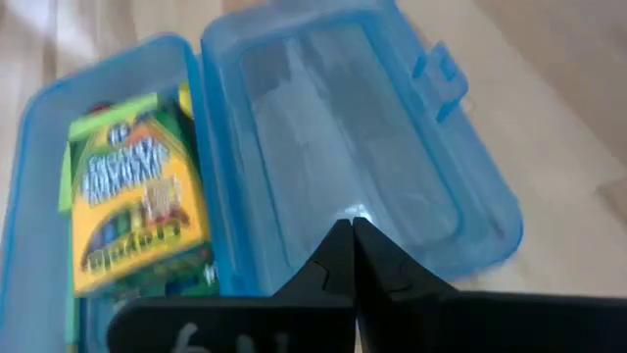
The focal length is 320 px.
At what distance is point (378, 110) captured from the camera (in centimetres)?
21.5

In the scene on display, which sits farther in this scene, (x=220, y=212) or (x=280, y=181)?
(x=280, y=181)

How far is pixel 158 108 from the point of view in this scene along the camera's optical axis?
0.196 metres

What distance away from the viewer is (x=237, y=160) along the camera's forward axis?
8.87 inches

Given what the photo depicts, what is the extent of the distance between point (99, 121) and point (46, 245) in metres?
0.111

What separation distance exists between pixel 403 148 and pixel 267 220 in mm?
97

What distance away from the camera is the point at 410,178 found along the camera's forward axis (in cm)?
19.2

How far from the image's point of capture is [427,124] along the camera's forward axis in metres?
0.201

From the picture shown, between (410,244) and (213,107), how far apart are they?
155 millimetres

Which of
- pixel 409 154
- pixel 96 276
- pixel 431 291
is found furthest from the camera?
pixel 409 154

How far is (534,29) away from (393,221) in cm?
16.4

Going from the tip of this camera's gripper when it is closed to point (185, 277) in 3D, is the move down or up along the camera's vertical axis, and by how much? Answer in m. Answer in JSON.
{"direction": "down", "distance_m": 0.038}

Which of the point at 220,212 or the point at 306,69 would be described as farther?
the point at 306,69

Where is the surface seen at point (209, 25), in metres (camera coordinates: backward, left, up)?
(-0.293, 0.099, 0.141)

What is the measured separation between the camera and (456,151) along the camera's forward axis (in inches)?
7.51

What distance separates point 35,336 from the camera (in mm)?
208

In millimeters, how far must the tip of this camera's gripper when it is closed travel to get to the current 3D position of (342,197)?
89

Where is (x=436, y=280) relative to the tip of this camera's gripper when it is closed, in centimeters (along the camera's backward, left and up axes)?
(4.5, -1.4, -0.2)

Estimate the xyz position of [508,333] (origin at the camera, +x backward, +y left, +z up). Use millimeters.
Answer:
(-36, -22, -18)

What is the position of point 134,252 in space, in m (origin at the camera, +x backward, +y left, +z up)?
(-0.159, 0.091, -0.037)

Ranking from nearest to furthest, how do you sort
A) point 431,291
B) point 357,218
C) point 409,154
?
point 431,291, point 357,218, point 409,154

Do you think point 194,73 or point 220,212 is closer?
point 220,212

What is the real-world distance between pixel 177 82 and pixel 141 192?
0.393ft

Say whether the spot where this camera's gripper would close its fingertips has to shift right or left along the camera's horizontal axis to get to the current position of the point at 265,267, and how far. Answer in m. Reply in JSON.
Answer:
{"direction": "left", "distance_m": 0.041}

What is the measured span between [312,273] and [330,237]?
0.022 metres

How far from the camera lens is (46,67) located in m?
0.346

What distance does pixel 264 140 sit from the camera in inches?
9.00
